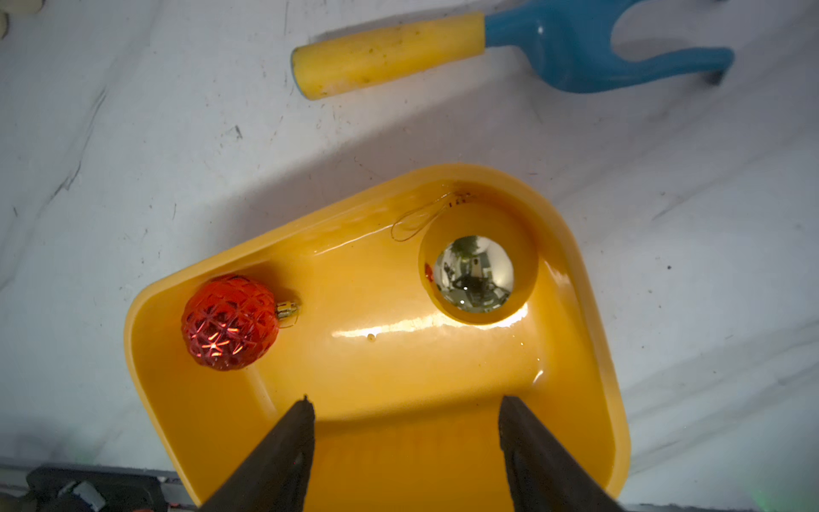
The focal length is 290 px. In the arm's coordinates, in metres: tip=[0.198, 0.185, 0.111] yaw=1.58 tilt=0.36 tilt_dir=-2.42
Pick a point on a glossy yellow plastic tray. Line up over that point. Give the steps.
Glossy yellow plastic tray: pixel (399, 368)
Going straight down, the gripper lands at: (442, 303)
Gap right in the picture ~ -0.029 m
Gap up in the picture ~ -0.048 m
Picture right, in the arm's axes = (cos(yaw), sin(yaw)) = (cos(1.58), sin(1.58)) = (-0.009, 1.000)
Picture up, in the arm's axes = (-sin(yaw), cos(yaw)) = (-1.000, -0.009)
Move = gap right * picture right + gap up * picture up = -0.029 * (-0.009, 1.000) + (-0.048) * (-1.000, -0.009) = (0.048, -0.029) m
Goal = tip + move = (0.198, 0.185) + (0.048, -0.029) = (0.246, 0.156) m
Distance to move = sqrt(0.048**2 + (-0.029)**2) = 0.056 m
Already lined up (within 0.02 m)? 0.056 >= 0.02, so no
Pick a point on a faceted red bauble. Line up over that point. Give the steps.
Faceted red bauble: pixel (230, 322)
Going straight down, the gripper lands at: (442, 303)
Gap right in the picture ~ -0.125 m
Gap up in the picture ~ -0.007 m
Picture right, in the arm's axes = (cos(yaw), sin(yaw)) = (cos(1.58), sin(1.58)) = (-0.009, 1.000)
Picture up, in the arm's axes = (-sin(yaw), cos(yaw)) = (-1.000, -0.009)
Move = gap right * picture right + gap up * picture up = -0.125 * (-0.009, 1.000) + (-0.007) * (-1.000, -0.009) = (0.008, -0.125) m
Goal = tip + move = (0.198, 0.185) + (0.008, -0.125) = (0.206, 0.060) m
Distance to move = sqrt(0.008**2 + (-0.125)**2) = 0.125 m
Already lined up (within 0.02 m)? 0.125 >= 0.02, so no
